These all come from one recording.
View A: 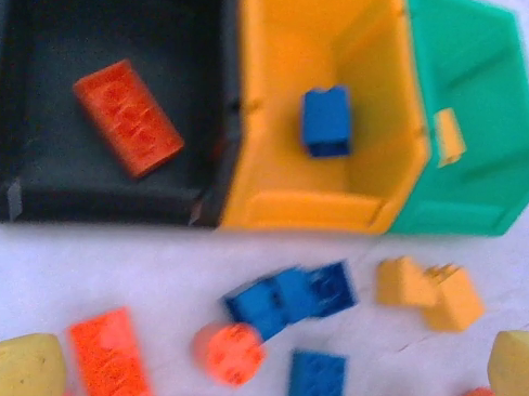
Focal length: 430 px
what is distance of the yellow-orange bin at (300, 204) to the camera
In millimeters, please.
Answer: 259 mm
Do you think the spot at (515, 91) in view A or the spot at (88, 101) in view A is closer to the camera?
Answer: the spot at (88, 101) in view A
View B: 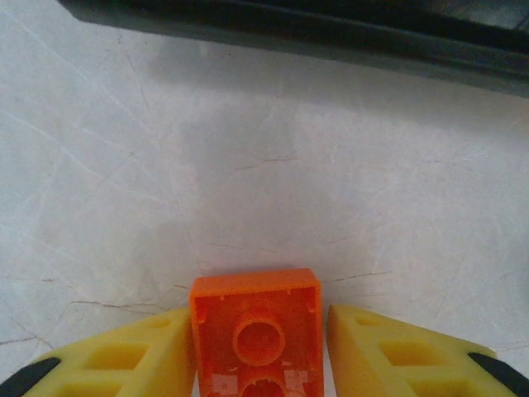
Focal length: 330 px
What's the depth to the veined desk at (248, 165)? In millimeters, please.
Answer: 86 mm
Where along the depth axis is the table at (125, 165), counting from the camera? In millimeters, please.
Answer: 84 mm
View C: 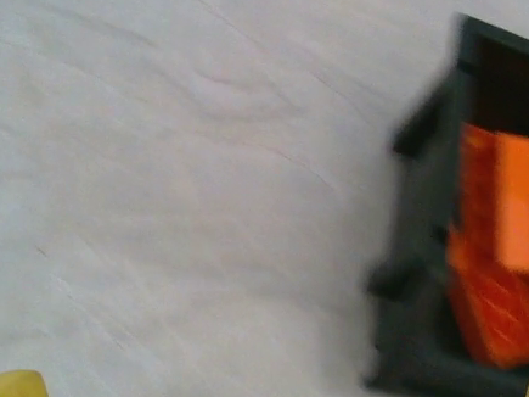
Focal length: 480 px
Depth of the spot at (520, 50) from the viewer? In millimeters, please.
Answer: 235 mm
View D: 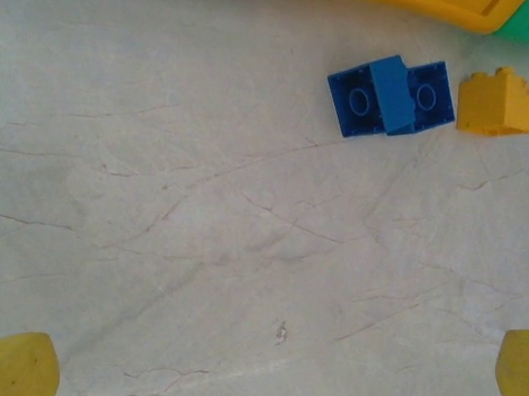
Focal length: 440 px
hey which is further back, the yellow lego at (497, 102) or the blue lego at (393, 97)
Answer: the yellow lego
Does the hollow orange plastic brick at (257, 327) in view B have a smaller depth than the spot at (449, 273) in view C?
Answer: yes
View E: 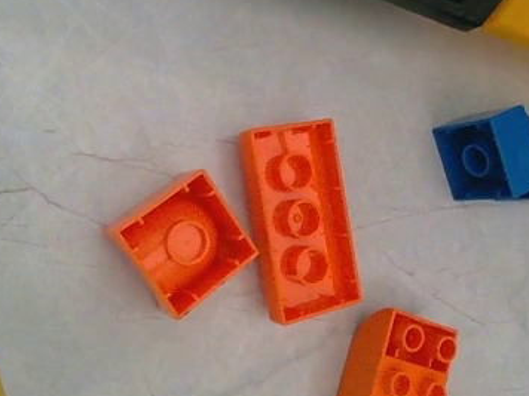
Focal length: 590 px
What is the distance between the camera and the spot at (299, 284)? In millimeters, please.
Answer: 196 mm
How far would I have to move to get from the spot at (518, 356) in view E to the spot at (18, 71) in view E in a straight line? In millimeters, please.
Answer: 226 mm
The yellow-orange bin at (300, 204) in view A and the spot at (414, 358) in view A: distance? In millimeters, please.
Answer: 160 mm
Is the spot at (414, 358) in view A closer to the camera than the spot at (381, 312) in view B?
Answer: no
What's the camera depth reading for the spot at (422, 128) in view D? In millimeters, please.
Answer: 215 mm
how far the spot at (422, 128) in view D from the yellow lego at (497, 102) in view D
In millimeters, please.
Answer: 59 mm
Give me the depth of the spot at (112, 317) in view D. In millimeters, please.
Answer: 173 mm
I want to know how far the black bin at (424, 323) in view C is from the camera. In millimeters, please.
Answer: 184 mm
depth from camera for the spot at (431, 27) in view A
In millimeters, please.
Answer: 337 mm
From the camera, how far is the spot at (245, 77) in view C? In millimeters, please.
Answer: 295 mm
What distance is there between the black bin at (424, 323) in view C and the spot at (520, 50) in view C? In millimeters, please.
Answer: 149 mm
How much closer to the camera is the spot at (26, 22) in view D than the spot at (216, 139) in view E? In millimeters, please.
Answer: 39 mm
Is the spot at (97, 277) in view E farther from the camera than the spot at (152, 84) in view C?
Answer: no
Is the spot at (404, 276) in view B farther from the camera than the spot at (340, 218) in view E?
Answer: no
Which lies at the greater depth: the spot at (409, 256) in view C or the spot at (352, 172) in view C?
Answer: the spot at (352, 172) in view C
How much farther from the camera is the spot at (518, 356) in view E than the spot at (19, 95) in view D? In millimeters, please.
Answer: 97 mm
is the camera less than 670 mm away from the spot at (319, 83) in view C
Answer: yes
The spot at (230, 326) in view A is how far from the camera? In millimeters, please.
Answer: 234 mm
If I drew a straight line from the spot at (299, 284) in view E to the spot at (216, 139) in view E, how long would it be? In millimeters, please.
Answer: 55 mm
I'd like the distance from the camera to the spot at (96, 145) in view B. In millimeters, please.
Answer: 83 mm
